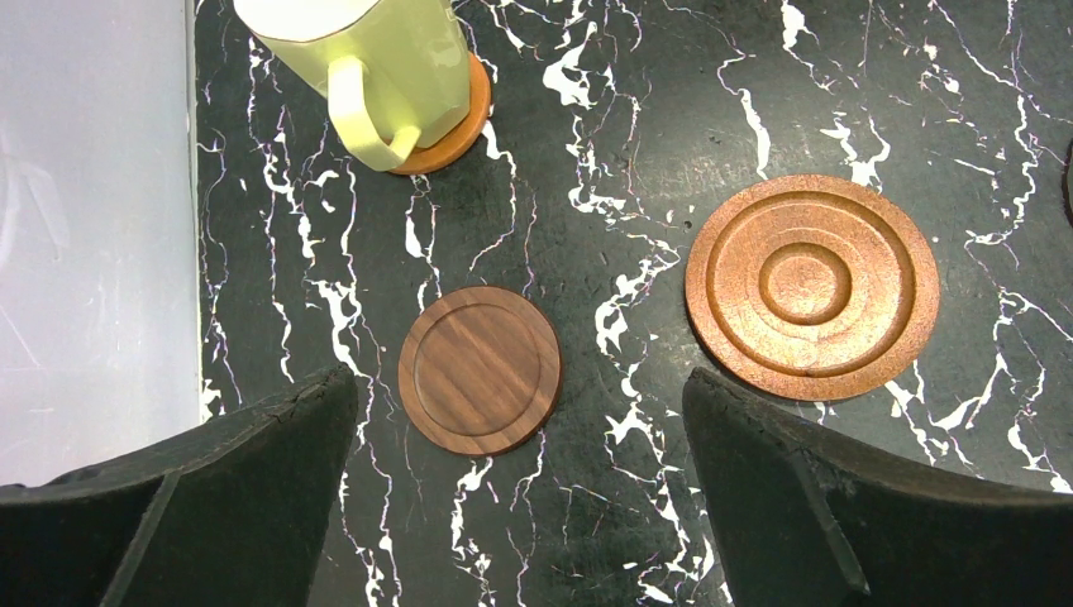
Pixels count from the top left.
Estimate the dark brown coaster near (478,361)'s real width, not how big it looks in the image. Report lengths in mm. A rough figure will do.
88 mm

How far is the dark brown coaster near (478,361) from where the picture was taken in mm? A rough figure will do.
287 mm

